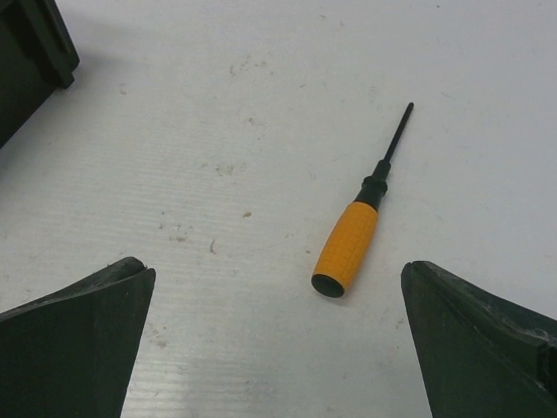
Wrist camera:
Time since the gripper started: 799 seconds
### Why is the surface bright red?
The surface isn't red; it's a pale whitish grey.

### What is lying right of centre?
A screwdriver.

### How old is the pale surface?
Can't tell from the photo.

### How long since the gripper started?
799 seconds.

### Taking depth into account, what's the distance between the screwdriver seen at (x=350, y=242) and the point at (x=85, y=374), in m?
~0.158m

